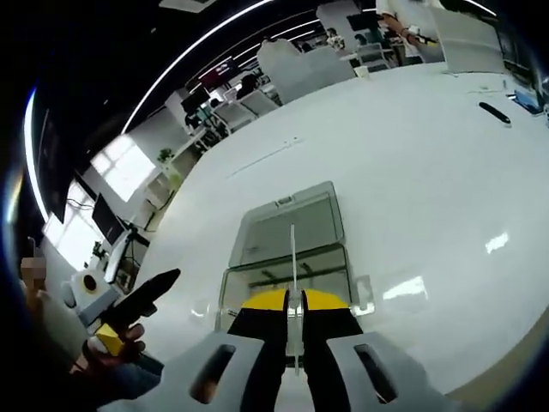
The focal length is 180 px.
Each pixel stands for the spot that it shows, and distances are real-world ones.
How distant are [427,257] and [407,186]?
0.379ft

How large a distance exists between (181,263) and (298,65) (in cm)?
115.3

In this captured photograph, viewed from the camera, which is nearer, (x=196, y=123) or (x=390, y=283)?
(x=390, y=283)

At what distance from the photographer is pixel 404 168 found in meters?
0.247

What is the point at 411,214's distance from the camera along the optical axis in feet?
0.647

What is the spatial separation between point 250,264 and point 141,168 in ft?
17.903

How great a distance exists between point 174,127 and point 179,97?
1075 millimetres

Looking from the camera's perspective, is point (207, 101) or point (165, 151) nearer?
point (207, 101)

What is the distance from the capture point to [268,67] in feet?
2.809

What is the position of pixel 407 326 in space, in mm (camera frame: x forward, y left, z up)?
(121, -117, -115)

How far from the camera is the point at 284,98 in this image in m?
0.973

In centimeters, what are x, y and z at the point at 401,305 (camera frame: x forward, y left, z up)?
(14.0, -11.5, -9.9)

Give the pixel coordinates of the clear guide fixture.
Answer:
(287, 257)

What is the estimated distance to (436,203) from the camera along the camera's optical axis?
183mm

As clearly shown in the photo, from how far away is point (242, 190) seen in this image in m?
0.463

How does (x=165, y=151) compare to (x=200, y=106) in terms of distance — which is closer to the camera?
(x=200, y=106)

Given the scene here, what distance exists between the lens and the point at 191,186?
0.777m

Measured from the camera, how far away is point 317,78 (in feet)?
2.898
